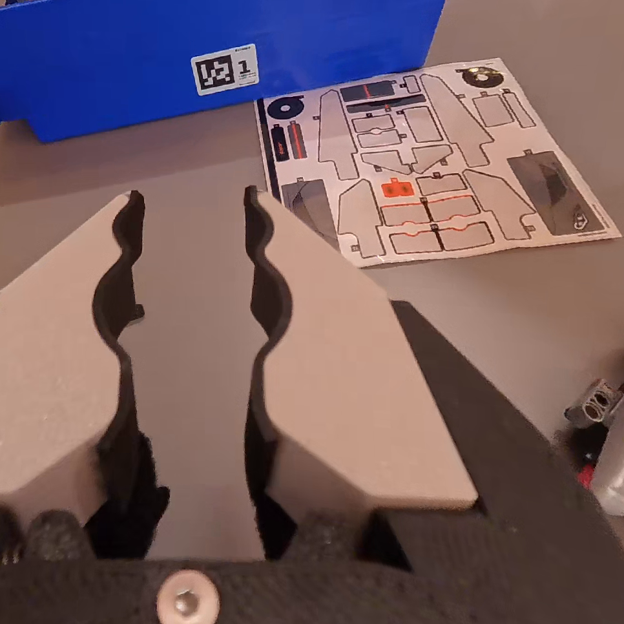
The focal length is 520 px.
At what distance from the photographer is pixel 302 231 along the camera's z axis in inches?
4.49

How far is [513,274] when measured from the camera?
0.275 metres

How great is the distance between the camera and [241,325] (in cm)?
25.7

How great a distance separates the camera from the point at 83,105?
294 mm

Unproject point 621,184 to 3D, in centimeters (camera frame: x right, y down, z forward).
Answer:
(15.2, -7.0, 30.3)

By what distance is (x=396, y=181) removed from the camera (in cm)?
30.2

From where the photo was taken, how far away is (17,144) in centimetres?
31.9

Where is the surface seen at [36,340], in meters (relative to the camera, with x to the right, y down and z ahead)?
(-0.045, 0.004, 0.077)

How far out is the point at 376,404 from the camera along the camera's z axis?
8.1 cm

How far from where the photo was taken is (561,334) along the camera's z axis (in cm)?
26.1

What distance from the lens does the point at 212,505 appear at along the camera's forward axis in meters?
0.218
